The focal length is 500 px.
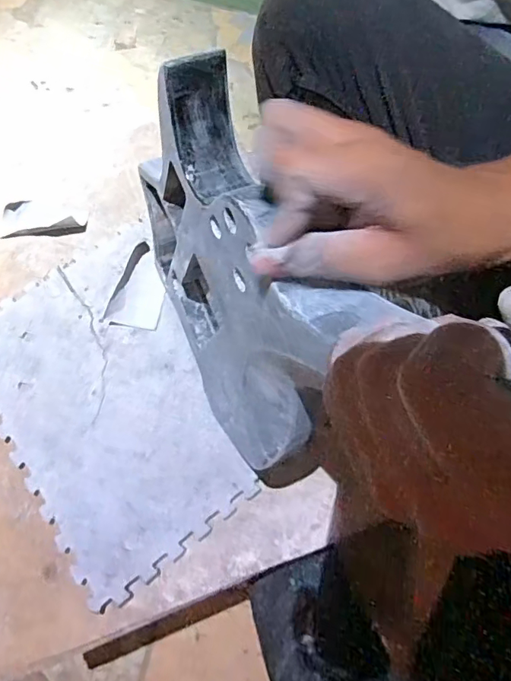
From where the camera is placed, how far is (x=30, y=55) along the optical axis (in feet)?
3.258

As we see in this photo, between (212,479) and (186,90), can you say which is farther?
(212,479)

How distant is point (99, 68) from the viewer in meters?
1.021

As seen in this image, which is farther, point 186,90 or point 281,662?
point 281,662

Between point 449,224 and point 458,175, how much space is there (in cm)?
4.1

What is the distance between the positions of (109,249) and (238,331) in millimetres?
266

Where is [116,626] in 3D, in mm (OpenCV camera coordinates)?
(-134, 250, 512)

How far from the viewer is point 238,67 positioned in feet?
3.559

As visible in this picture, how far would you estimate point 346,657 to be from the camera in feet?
1.632

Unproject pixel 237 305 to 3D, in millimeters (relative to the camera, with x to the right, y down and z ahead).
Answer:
(-14, -26, 325)

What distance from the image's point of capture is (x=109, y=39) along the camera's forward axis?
3.368 ft

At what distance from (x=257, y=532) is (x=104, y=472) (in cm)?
15.9

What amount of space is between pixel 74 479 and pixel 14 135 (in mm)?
804

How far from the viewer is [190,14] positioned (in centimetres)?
107.8

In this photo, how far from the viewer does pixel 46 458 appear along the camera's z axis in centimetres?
51.4

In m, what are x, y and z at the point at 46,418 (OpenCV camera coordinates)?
(-0.220, 0.076, 0.518)

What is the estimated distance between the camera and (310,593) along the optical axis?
1.816ft

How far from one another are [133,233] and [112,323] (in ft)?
0.340

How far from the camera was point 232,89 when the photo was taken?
1.048m

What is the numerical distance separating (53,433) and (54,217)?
59.2 cm
